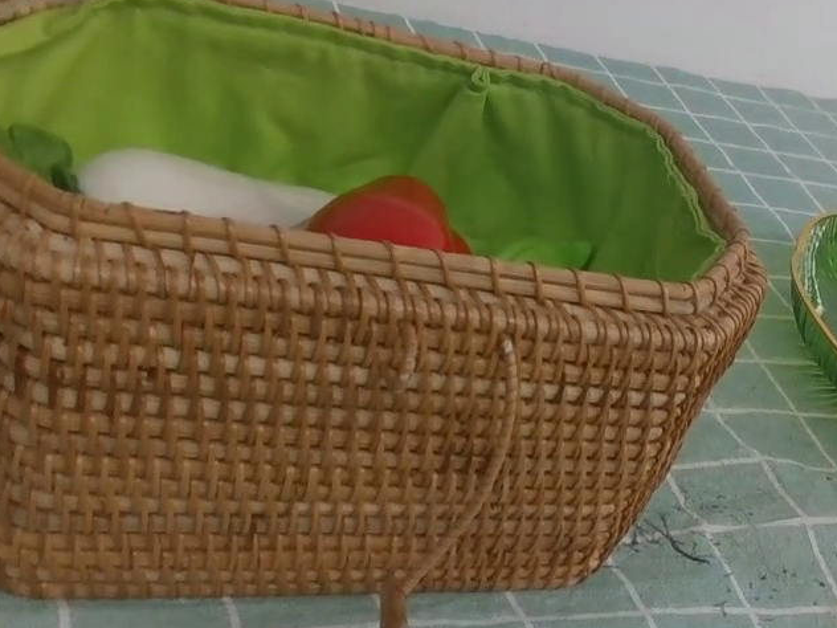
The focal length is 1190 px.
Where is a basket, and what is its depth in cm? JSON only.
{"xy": [204, 407], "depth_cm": 31.6}
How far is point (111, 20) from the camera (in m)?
0.40
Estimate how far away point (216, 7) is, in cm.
40.2
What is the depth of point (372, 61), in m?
0.42
